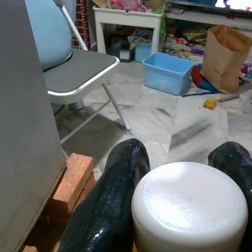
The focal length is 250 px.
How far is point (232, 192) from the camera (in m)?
0.07
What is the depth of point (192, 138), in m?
1.33
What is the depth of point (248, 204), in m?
0.06
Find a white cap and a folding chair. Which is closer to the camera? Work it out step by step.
White cap: pixel (189, 213), depth ≈ 6.0 cm
Folding chair: pixel (80, 70), depth ≈ 96.7 cm
Compare the depths: 6.0 < 96.7
Closer: white cap
